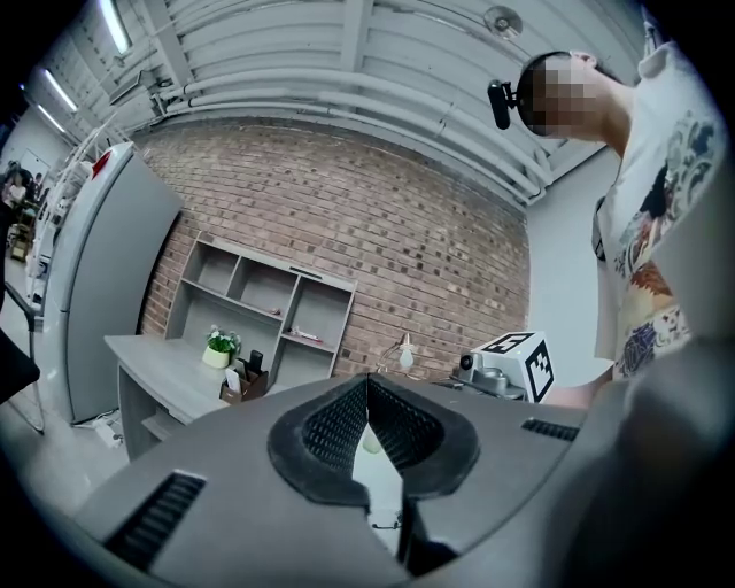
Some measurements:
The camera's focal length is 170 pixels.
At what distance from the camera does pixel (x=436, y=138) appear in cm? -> ~103.9 centimetres
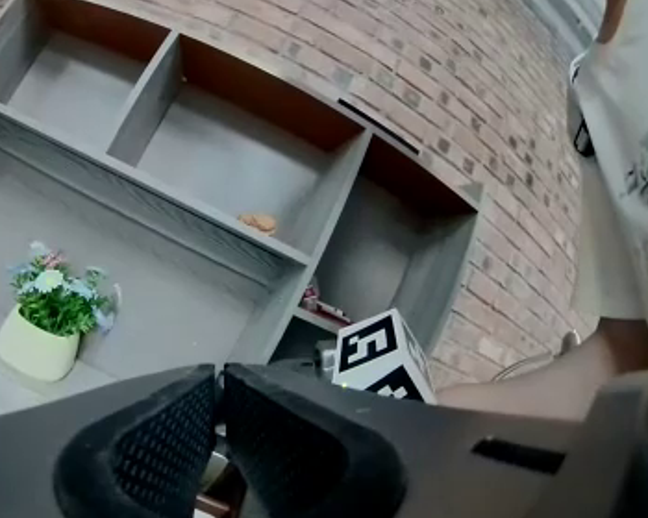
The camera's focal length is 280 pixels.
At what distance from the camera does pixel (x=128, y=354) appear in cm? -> ~39.4 centimetres
